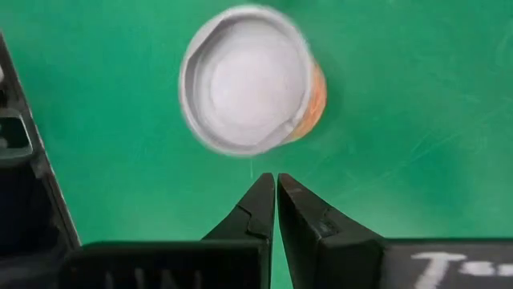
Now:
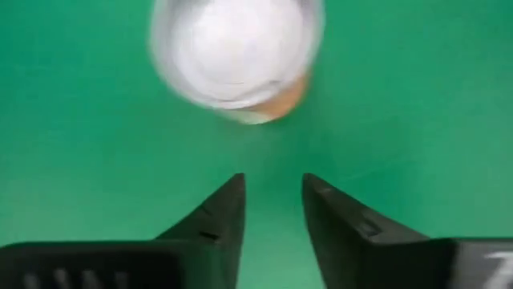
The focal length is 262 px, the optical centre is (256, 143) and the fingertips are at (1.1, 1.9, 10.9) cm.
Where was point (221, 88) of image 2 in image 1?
[248, 133]
